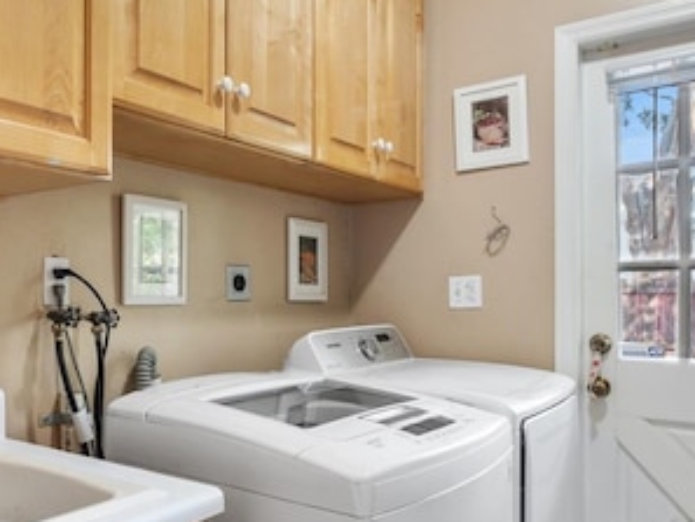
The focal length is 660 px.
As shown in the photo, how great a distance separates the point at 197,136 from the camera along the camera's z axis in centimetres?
144

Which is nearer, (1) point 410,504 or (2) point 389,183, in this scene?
(1) point 410,504

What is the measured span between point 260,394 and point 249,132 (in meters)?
0.62

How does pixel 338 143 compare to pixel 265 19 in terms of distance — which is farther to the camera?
pixel 338 143

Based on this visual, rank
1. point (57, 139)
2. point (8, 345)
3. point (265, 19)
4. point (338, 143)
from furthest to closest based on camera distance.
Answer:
point (338, 143), point (265, 19), point (8, 345), point (57, 139)

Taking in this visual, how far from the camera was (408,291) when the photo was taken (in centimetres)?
249

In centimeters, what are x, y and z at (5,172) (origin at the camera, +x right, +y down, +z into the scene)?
(-58, -15, 103)

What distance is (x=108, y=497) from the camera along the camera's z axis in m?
0.91

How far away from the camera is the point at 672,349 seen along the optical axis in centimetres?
220

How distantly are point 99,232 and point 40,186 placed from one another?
340 mm

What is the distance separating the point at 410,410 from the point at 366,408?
0.21 m

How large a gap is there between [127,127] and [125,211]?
10.5 inches

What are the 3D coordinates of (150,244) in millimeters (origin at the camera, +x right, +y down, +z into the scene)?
(-509, -42, 1631)

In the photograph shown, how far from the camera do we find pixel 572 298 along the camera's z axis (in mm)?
2242

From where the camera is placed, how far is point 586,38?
7.49 ft

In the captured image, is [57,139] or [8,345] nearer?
[57,139]

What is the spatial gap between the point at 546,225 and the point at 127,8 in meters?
1.52

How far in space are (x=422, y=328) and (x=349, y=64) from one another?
979mm

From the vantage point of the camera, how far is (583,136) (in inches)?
91.3

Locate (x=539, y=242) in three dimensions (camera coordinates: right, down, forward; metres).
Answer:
(0.59, -0.05, 2.30)

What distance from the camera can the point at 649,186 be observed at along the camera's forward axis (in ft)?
7.47

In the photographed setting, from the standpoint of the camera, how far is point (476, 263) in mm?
2388

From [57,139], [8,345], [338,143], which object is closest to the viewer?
[57,139]
